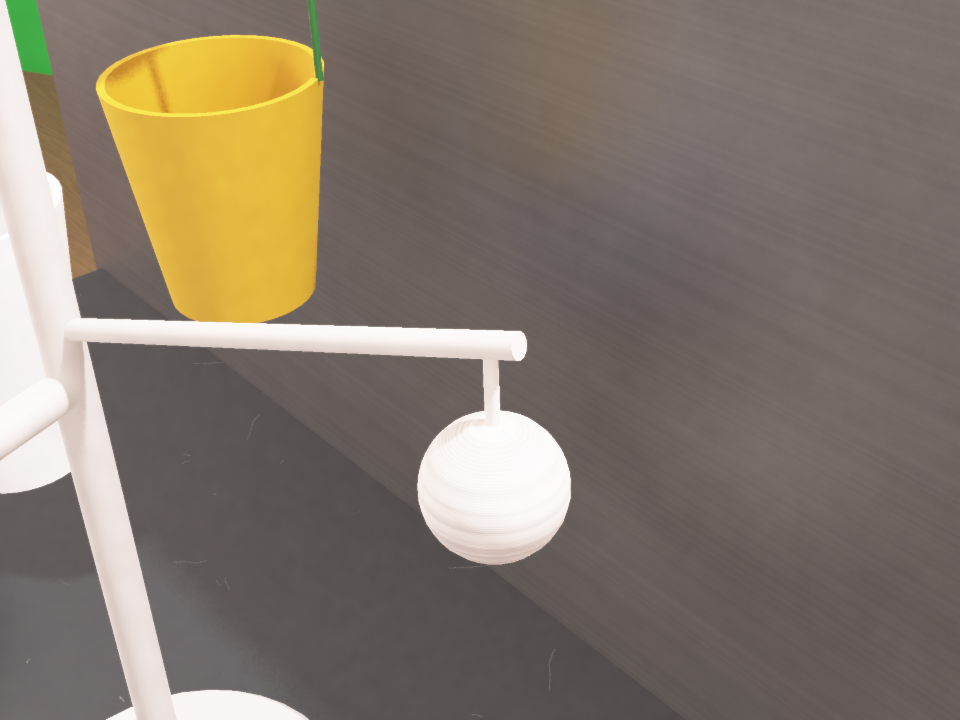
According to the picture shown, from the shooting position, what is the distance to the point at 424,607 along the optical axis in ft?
2.099

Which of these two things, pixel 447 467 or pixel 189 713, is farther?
pixel 189 713

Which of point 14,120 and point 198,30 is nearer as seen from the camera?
point 14,120

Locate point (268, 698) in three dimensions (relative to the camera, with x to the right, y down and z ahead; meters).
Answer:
(-0.096, 0.154, 0.578)

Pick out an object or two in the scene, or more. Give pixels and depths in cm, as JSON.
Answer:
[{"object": "ball", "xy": [494, 488], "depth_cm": 31.1}]

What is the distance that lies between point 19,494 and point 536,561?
0.309m

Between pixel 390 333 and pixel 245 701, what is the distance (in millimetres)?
311

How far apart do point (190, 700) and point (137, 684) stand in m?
0.109

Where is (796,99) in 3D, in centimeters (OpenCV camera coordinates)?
(9.8, -8.1, 39.5)

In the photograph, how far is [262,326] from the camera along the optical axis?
346 mm

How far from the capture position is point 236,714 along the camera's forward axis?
1.863ft

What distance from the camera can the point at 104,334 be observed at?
0.379 m

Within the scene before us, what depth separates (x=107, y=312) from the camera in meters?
0.893

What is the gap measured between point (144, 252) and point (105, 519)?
471 mm

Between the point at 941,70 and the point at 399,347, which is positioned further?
the point at 941,70

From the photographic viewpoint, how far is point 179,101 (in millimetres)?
527

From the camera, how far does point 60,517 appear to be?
708 millimetres

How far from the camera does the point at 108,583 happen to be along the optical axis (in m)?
0.445
